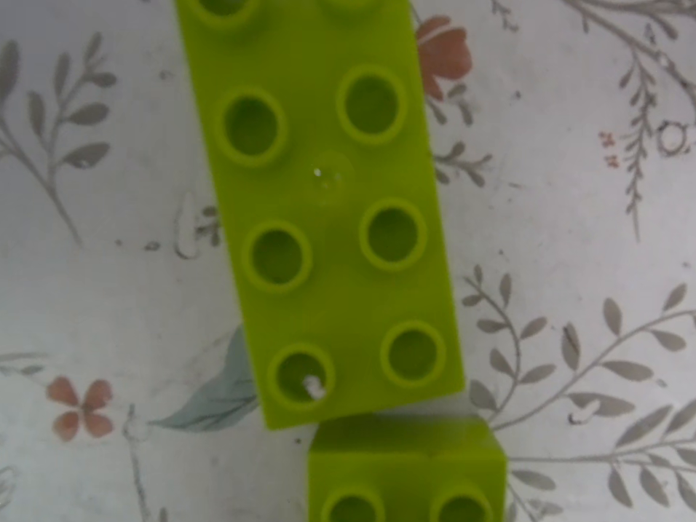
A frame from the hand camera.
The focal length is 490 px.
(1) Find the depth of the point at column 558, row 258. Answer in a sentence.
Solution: The point at column 558, row 258 appears at a camera distance of 8.7 cm.
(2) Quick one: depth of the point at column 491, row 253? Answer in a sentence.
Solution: The camera is separated from the point at column 491, row 253 by 8.8 cm.
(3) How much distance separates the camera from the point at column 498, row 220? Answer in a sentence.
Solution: Measured from the camera, the point at column 498, row 220 is 8.7 cm away.
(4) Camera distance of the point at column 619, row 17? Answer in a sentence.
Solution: The point at column 619, row 17 has a depth from the camera of 8.5 cm.
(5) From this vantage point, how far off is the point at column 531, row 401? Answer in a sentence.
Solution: The estimated depth of the point at column 531, row 401 from the camera is 8.8 cm.
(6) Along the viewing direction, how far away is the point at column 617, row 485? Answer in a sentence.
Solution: The point at column 617, row 485 lies at roughly 8.7 cm from the camera.
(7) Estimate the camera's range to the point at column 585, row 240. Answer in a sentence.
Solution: The camera is separated from the point at column 585, row 240 by 8.6 cm.
